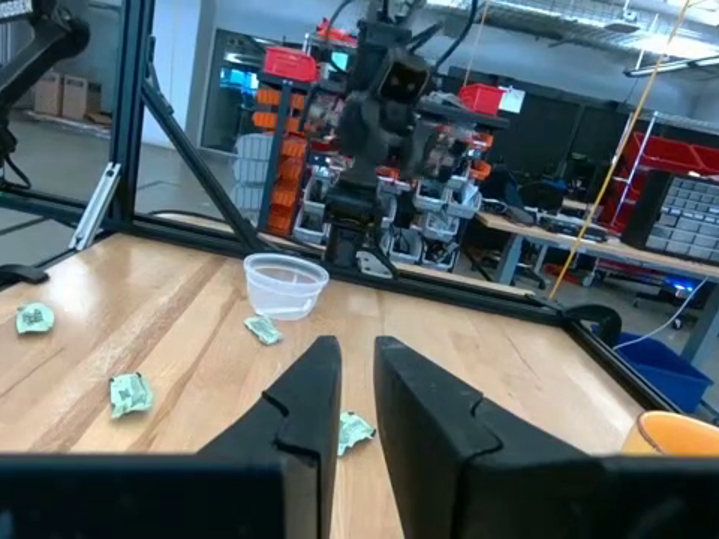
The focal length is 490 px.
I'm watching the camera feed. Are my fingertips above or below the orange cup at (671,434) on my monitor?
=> Above.
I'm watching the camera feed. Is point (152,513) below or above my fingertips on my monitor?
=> Below.
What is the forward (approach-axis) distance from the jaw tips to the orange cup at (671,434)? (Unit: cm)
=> 15.4 centimetres.
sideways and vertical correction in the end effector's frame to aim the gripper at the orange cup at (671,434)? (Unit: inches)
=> 8.7 inches to the right, 5.8 inches down.
